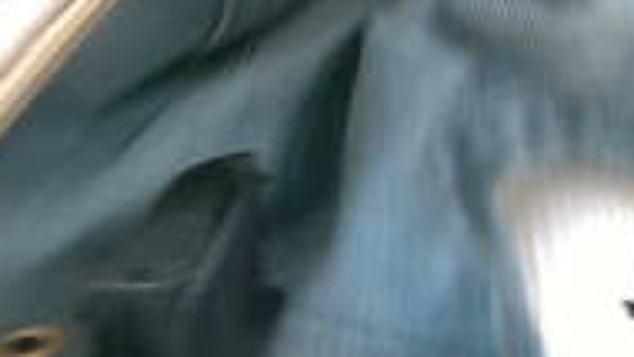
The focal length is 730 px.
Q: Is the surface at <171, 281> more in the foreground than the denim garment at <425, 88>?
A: yes
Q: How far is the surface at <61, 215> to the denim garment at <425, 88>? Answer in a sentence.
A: The denim garment at <425, 88> lies at a distance from the surface at <61, 215> of about 3.2 in.
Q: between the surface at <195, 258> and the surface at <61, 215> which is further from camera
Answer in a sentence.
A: In terms of distance to the camera, between the surface at <195, 258> and the surface at <61, 215> the larger belongs to the surface at <61, 215>.
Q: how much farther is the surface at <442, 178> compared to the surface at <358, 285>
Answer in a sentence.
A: The surface at <442, 178> is more remote from the camera than the surface at <358, 285> by 0.9 in.
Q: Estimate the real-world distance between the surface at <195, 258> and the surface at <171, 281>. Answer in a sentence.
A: From the surface at <195, 258> to the surface at <171, 281> it is 0.2 in.
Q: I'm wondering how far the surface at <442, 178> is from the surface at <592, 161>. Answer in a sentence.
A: The vector from the surface at <592, 161> to the surface at <442, 178> has a length of 1.5 in.
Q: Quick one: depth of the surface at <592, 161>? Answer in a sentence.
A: The depth of the surface at <592, 161> is 6.6 in.
